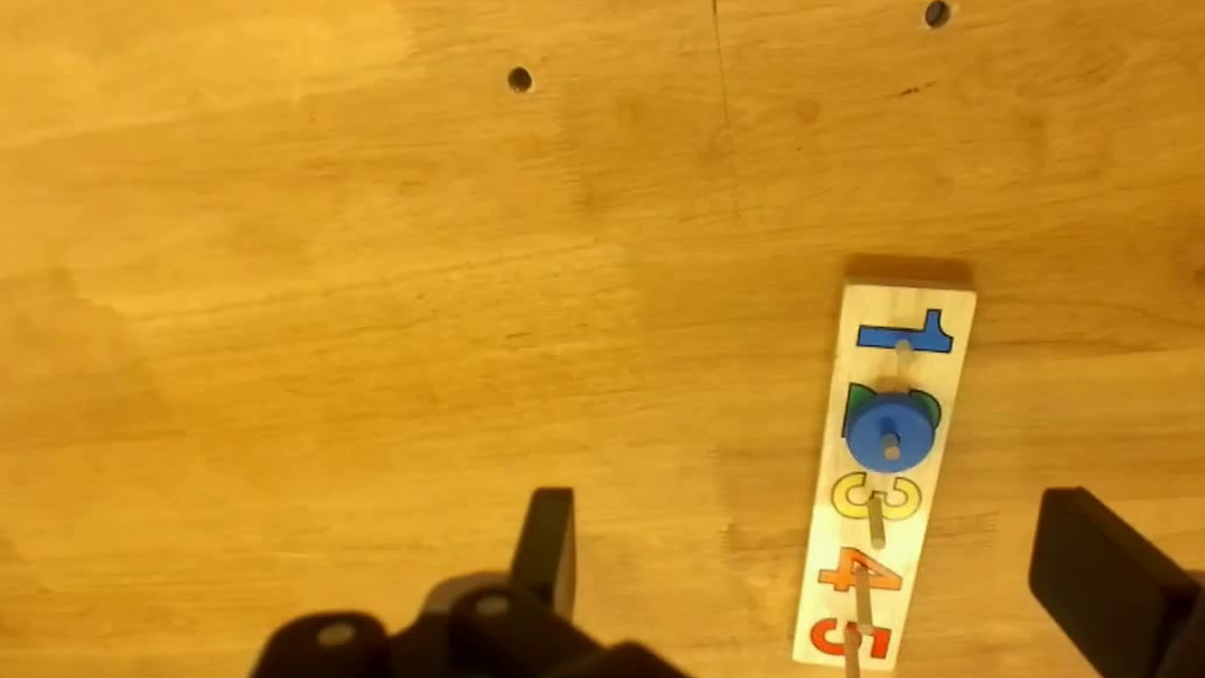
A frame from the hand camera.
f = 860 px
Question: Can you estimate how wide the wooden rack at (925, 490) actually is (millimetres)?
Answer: 55

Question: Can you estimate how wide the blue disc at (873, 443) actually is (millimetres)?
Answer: 36

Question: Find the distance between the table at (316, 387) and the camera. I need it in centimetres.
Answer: 43.3

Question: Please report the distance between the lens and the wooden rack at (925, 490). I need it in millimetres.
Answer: 405

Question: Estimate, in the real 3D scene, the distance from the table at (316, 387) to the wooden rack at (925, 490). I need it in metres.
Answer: 0.303

